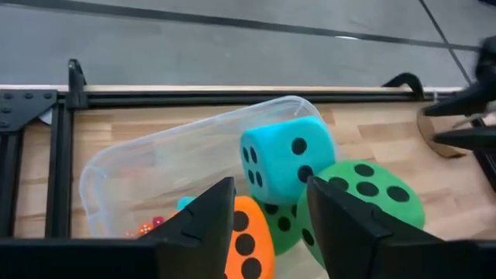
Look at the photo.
In 3D, how far are the fingertips from the bright green die located at (360, 177), in cm? Number only.
Answer: 13.6
what's the side-to-side gap from the fingers to the teal die located at (287, 148)
(Unit: cm) Number only. Positive means left.
Answer: -2.5
How far in front of the tool tip does the teal die located at (287, 148) sit along the approach axis, ignoring sideways offset, in cm? Number only.
Answer: 12.8
